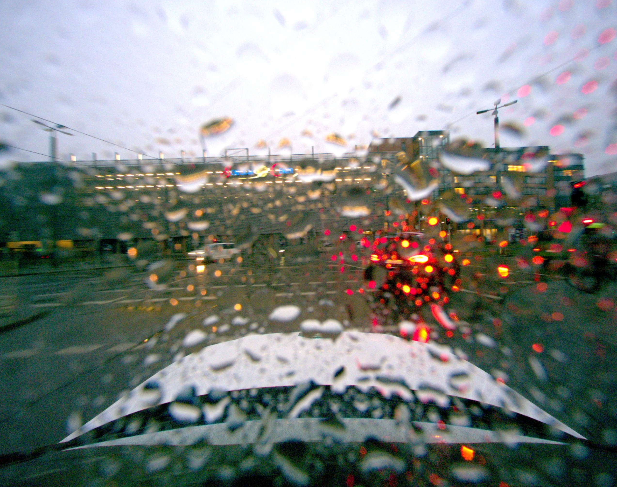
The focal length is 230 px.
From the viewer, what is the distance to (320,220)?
56.5 m

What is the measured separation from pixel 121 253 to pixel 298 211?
53.1 meters

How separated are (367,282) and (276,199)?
171 ft

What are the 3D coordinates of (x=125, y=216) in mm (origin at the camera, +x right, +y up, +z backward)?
(-43836, 6469, -57184)

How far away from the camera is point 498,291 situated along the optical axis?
6593mm

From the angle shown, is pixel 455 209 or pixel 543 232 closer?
pixel 543 232

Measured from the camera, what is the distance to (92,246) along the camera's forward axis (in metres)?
58.0

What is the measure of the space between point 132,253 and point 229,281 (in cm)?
6244

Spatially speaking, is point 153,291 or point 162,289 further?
point 162,289

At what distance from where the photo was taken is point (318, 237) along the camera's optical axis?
187ft

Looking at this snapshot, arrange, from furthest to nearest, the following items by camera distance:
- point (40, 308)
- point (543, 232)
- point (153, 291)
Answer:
point (543, 232), point (153, 291), point (40, 308)

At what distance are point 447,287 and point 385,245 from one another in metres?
2.55

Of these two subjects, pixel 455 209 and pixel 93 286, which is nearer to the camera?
pixel 93 286

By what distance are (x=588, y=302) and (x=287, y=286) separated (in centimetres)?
761

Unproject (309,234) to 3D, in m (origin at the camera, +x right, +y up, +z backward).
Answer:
(0.28, 2.16, -57.04)

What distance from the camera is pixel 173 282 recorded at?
32.2 ft

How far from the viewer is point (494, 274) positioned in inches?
383

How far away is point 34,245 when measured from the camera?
6155 centimetres

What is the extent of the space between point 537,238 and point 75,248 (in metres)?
82.6

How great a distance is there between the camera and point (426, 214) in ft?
70.7

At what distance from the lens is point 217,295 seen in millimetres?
6975

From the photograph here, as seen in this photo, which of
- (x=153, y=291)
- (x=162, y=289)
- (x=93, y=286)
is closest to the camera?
(x=153, y=291)

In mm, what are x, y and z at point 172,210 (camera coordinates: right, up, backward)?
(-32607, 7739, -57041)
